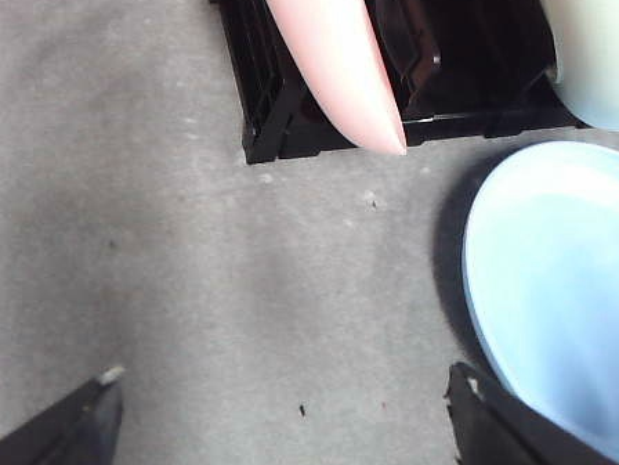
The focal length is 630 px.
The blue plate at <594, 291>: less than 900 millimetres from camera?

yes

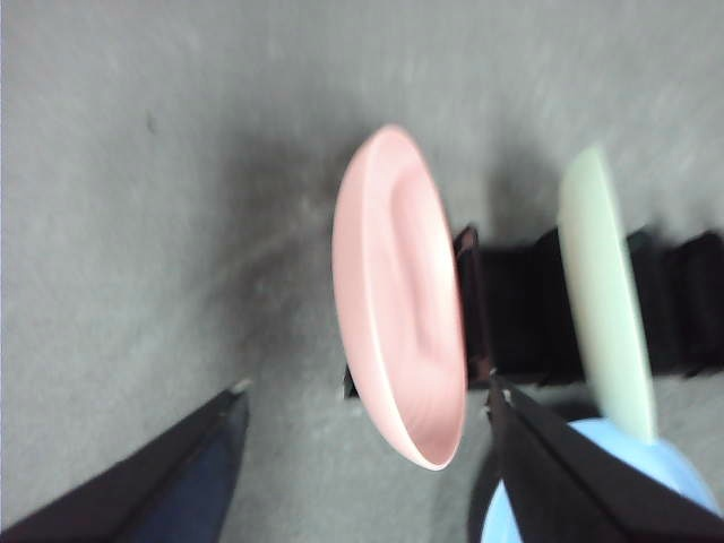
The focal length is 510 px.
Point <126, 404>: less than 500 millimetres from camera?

yes

